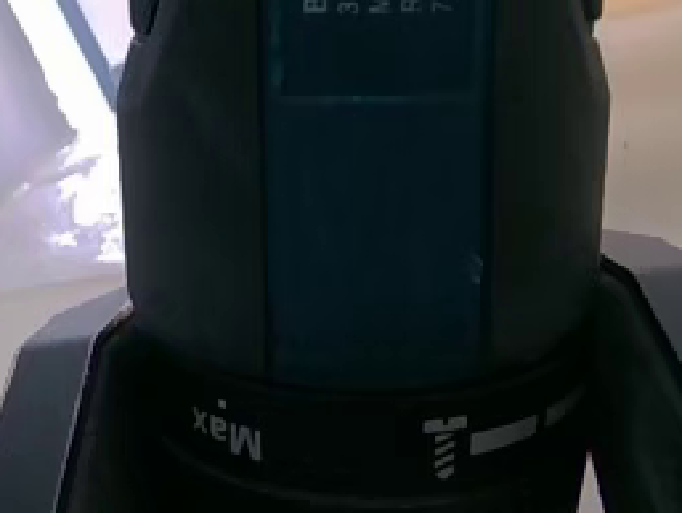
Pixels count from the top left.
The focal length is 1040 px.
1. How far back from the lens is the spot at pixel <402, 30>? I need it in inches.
2.6 in.
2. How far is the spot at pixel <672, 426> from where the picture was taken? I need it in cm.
6.8 cm.
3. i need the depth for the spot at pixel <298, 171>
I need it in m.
0.068 m.
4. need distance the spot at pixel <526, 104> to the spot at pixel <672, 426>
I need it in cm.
2.3 cm.
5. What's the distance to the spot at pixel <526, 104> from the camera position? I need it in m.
0.068 m.
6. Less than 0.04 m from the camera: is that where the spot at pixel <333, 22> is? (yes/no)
No.
